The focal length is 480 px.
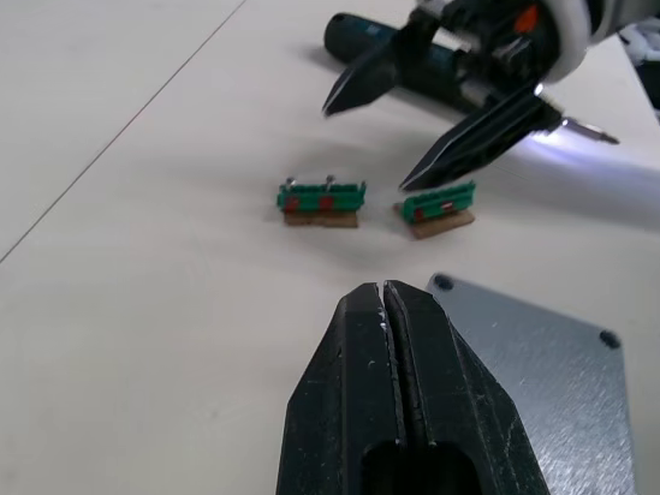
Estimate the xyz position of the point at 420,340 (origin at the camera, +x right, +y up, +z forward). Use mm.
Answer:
(13, -14, 69)

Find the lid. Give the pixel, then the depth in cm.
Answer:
(541,387), 14.2 cm

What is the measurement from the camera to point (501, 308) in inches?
6.39

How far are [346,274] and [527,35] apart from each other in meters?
0.14

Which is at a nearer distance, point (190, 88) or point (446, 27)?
point (446, 27)

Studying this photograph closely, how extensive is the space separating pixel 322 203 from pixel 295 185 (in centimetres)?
1.7

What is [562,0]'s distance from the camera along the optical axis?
218 millimetres

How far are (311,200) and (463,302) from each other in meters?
0.12

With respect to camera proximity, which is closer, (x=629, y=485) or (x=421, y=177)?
(x=629, y=485)

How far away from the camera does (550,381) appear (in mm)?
144

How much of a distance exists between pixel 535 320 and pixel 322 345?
11.4cm

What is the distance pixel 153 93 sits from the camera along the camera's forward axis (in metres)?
0.31

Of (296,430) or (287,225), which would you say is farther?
(287,225)

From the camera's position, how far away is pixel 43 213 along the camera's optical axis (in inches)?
8.99

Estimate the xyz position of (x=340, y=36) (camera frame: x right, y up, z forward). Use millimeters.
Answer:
(8, 151, 341)

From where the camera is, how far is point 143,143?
0.895 feet

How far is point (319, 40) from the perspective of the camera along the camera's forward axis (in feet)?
1.33

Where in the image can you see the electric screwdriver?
[416, 72]

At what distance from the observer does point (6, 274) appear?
20.3cm
